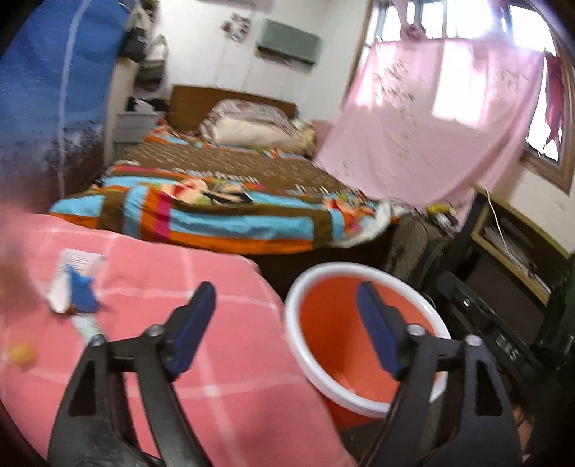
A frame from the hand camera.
Of the spot at pixel [386, 198] and the spot at pixel [270, 208], the lower depth value goes to the spot at pixel [270, 208].
From the lens, the spot at pixel [392, 90] is about 112.1 centimeters away.
From where the picture was taken, the spot at pixel [179, 56] is about 161.0 centimeters away.
The distance from the camera to the spot at pixel [276, 86] comes out to 213.6 centimeters.
The camera is separated from the spot at pixel [276, 356] by 18.4 centimeters.
Judging by eye, the spot at pixel [254, 119] is 176.5 centimeters from the camera.
From the spot at pixel [392, 90] to the spot at pixel [254, 119] it is 116.7 centimeters.
